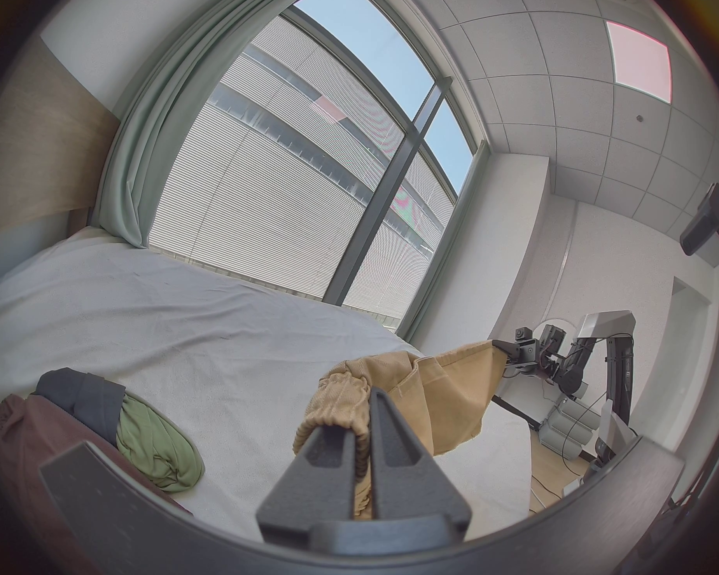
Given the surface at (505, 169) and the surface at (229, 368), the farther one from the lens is the surface at (505, 169).
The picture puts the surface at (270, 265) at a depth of 124 centimeters.
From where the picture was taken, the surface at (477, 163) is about 205 centimeters away.
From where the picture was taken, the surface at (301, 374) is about 53 centimeters away.
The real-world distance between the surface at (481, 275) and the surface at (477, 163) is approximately 142 centimeters.
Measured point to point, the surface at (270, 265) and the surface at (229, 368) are 95 centimeters apart.
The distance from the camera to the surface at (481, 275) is 195 centimeters.
